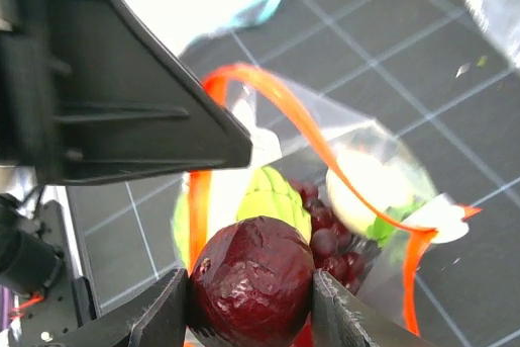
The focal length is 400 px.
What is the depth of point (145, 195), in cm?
47.5
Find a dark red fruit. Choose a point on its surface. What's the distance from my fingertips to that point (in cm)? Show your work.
Where the fingertips would meet: pixel (248, 282), depth ≈ 14.9 cm
Dark red fruit: pixel (250, 279), depth ≈ 12.5 cm
Forward = object depth - fingertip depth = 12.5 - 14.9 = -2.4 cm
Right of the fingertips ≈ 0.1 cm
Down from the fingertips ≈ -0.4 cm
Straight-line distance = √(forward² + right² + down²) = √((-2.4)² + 0.1² + (-0.4)²) = 2.4 cm
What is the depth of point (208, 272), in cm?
13.2
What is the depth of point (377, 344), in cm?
7.3
